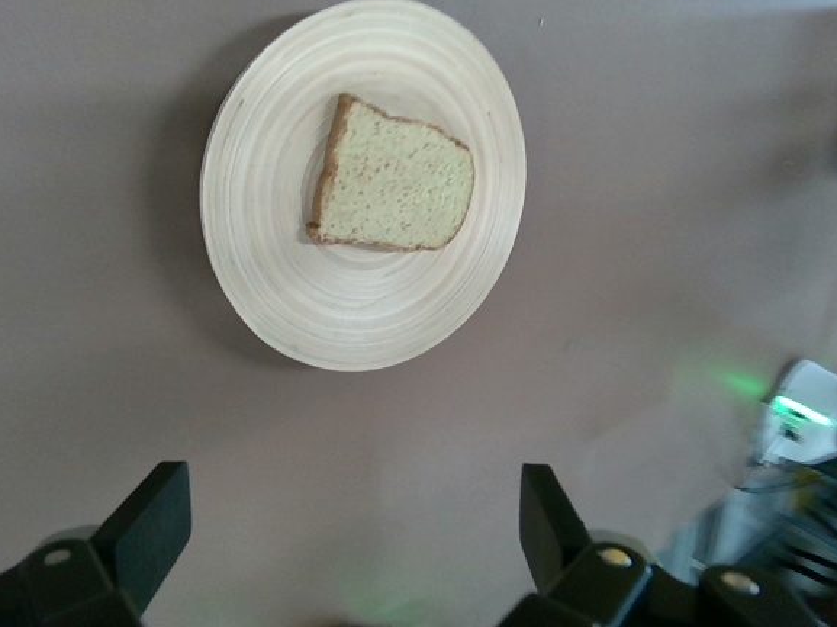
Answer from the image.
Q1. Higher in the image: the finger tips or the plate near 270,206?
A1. the plate near 270,206

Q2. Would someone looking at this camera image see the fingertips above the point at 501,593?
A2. yes

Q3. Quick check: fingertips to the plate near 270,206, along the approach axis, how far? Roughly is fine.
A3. 28 centimeters

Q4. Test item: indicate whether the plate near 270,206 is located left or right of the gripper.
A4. left

